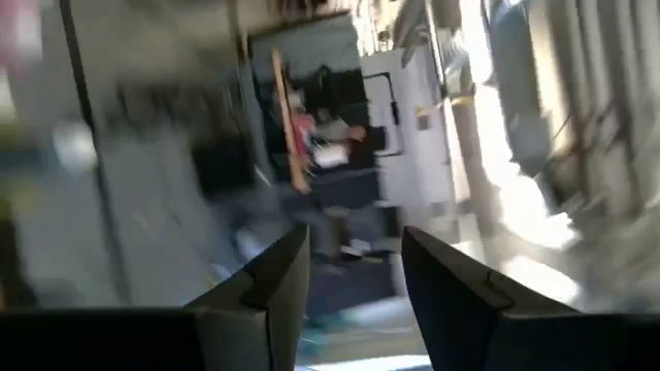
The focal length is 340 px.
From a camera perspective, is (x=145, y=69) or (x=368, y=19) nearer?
(x=145, y=69)

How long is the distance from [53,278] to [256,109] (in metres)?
2.111

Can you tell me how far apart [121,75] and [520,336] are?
241.8 centimetres

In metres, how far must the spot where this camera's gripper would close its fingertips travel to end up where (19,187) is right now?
1.702

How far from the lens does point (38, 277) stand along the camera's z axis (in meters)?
1.309

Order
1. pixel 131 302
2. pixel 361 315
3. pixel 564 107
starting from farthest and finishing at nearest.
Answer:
pixel 361 315 → pixel 564 107 → pixel 131 302

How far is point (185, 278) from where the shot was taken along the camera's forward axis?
7.643 feet

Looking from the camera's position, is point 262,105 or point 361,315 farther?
point 361,315

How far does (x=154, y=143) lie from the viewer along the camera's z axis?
222.8cm

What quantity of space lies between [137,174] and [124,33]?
0.907m

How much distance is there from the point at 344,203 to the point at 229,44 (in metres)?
1.886

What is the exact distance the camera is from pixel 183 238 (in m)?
2.379

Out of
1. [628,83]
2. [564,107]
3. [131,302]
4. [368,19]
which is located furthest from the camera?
[368,19]

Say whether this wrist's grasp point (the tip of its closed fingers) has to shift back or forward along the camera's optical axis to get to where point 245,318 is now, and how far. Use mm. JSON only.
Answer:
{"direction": "back", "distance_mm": 54}

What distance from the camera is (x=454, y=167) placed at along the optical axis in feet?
10.988

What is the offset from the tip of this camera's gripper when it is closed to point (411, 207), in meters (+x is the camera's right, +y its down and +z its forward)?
(0.828, 0.229, 3.262)

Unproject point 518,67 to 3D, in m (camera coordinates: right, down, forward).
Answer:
(1.546, -0.941, 2.711)

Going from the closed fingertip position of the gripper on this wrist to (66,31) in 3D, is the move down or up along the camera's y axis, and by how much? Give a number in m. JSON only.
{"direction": "up", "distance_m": 0.773}

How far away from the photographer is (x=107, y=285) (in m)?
1.647

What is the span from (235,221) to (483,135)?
2.437 m

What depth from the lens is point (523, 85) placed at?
8.887 feet

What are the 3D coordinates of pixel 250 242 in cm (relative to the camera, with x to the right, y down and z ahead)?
(-76.0, 57.8, 324.6)

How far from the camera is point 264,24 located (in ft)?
10.900

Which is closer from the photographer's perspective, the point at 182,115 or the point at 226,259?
the point at 182,115

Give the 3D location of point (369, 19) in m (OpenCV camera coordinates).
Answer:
(0.436, -1.737, 3.537)

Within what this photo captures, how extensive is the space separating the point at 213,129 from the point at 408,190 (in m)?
1.958

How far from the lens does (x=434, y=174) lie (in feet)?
11.293
